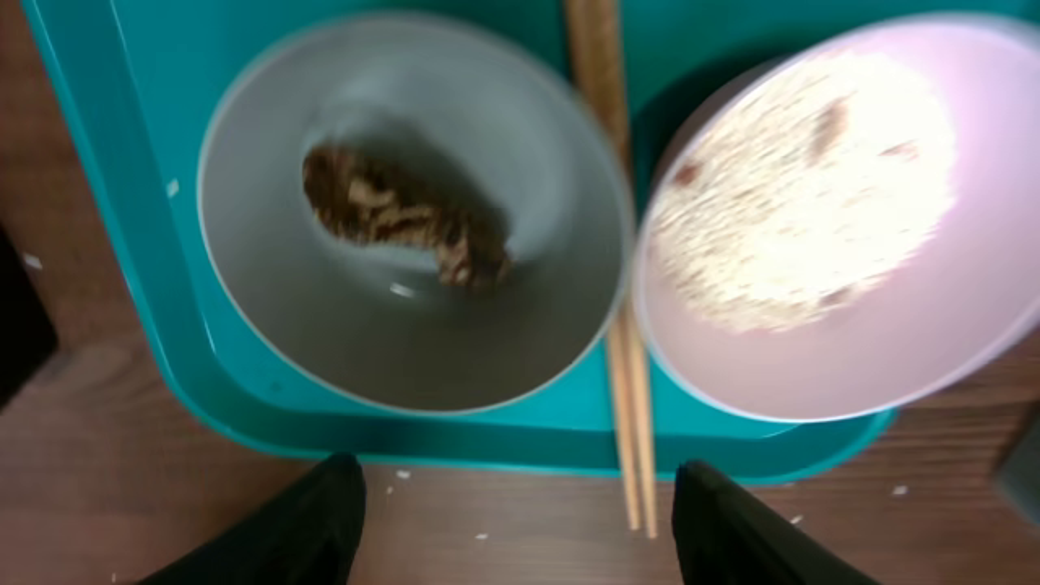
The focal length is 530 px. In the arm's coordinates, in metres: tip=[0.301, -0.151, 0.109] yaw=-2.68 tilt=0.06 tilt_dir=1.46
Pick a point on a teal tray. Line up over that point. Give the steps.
Teal tray: pixel (147, 59)
Where the gripper would land: (530, 247)
Offset right in the image ~ -0.126 m
Offset up in the image ~ 0.059 m
Image right, in the arm's axes = (cos(yaw), sin(yaw)) = (cos(-2.68), sin(-2.68)) = (-0.895, -0.445)
Image up, in the arm's axes = (-sin(yaw), cos(yaw)) = (0.445, -0.895)
Move = offset right * image right + offset up * image up = -0.126 * (-0.895, -0.445) + 0.059 * (0.445, -0.895) = (0.139, 0.003) m
Goal = tip + move = (0.301, -0.151) + (0.139, 0.003) = (0.440, -0.148) m
Length of the move = sqrt(0.139**2 + 0.003**2) = 0.139 m
Lined up already (within 0.02 m)? 0.139 >= 0.02, so no
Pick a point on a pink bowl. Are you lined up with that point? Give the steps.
Pink bowl: pixel (847, 366)
Where the gripper would land: (530, 247)
Offset right in the image ~ 0.111 m
Offset up in the image ~ -0.034 m
Image right, in the arm's axes = (cos(yaw), sin(yaw)) = (cos(-2.68), sin(-2.68)) = (-0.895, -0.445)
Image up, in the arm's axes = (-sin(yaw), cos(yaw)) = (0.445, -0.895)
Move = offset right * image right + offset up * image up = 0.111 * (-0.895, -0.445) + (-0.034) * (0.445, -0.895) = (-0.114, -0.019) m
Goal = tip + move = (0.301, -0.151) + (-0.114, -0.019) = (0.187, -0.170) m
Length of the move = sqrt((-0.114)**2 + (-0.019)**2) = 0.116 m
Lined up (within 0.02 m)? 0.116 >= 0.02, so no
